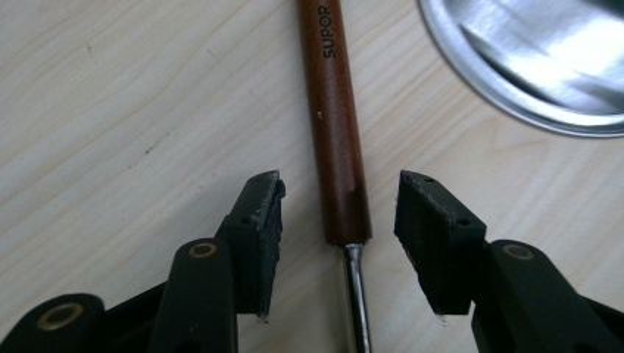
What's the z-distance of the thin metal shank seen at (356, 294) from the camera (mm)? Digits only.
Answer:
115
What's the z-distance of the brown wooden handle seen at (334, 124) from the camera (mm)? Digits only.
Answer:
122
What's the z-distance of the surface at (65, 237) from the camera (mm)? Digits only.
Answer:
123
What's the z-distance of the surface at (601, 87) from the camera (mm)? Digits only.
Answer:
136
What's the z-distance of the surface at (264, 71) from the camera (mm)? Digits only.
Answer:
135
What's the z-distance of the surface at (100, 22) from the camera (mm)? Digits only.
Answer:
136
